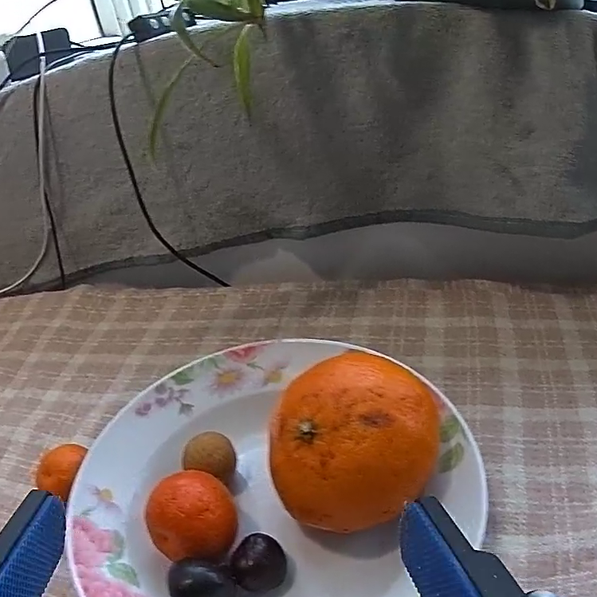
What's the minimum gripper opening that fits around the orange at 355,424? (Unit: centimeters) -> 6.5 centimeters
Of the small brown fruit at 210,453 and the grey cloth-covered ledge, which is a longer way from the camera? -> The grey cloth-covered ledge
So how far away from us is the orange at 355,424 in this picture? (Unit: centimeters) -> 16.7 centimeters
